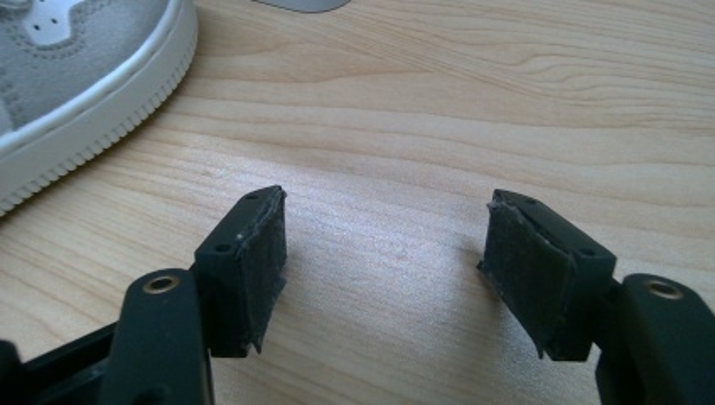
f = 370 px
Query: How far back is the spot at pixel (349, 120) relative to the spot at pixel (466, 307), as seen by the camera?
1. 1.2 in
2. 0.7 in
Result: 1.
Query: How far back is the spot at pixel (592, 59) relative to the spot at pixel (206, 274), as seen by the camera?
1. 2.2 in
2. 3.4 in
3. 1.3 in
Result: 2.
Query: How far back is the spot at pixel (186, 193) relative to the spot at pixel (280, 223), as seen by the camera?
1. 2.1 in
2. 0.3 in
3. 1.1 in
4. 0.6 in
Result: 3.
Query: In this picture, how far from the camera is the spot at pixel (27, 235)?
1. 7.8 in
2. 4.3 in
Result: 2.
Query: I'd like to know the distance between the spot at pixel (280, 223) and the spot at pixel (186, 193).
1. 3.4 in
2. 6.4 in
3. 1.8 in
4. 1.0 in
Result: 3.
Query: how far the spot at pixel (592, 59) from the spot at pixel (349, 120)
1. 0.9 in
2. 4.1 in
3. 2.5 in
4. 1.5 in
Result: 2.
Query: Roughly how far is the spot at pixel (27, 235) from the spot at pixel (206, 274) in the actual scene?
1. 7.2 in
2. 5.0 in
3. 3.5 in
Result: 3.
